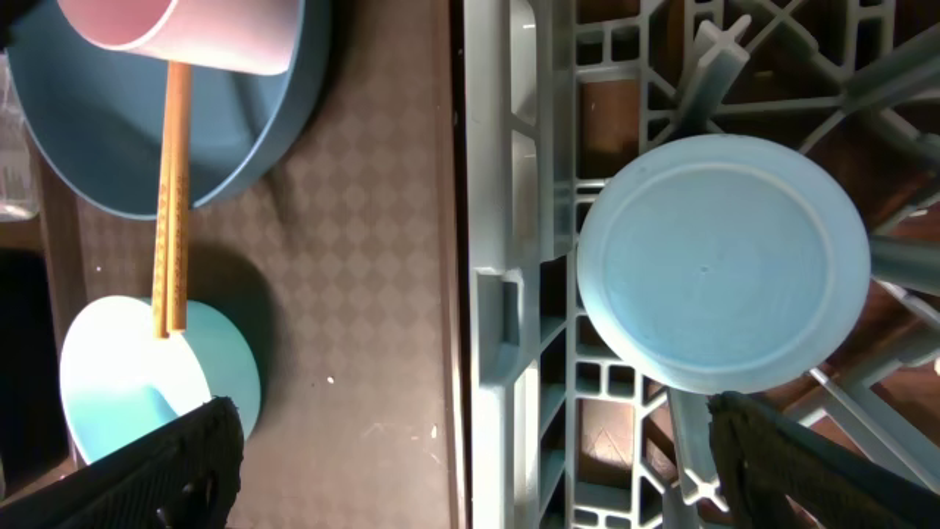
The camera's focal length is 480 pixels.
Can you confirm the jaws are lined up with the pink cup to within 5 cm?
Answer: no
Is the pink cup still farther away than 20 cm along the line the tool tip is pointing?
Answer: no
